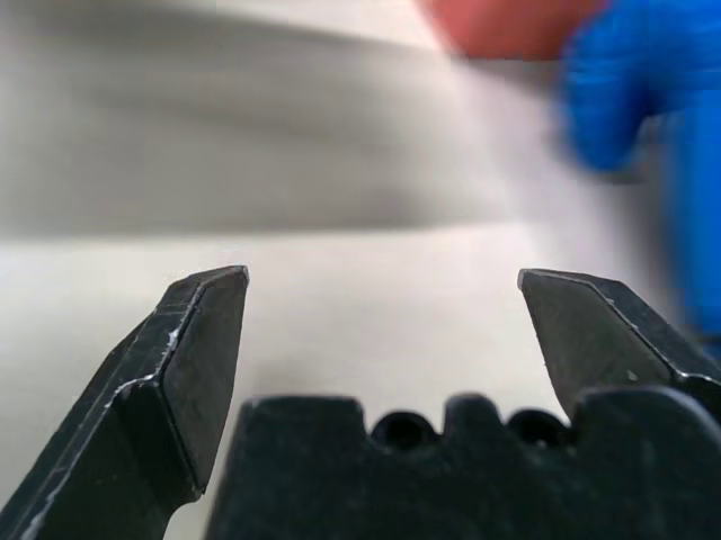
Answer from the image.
depth at the spot at pixel (161, 453): 6.1 cm
point-to-point distance the spot at pixel (545, 315)–the spot at pixel (241, 288): 6.5 cm
the spot at pixel (614, 334) depth estimate: 6.9 cm
lens-to-spot at pixel (192, 401) distance: 6.6 cm
the spot at pixel (545, 315) depth estimate: 9.2 cm
depth reading for the spot at pixel (166, 428): 6.0 cm
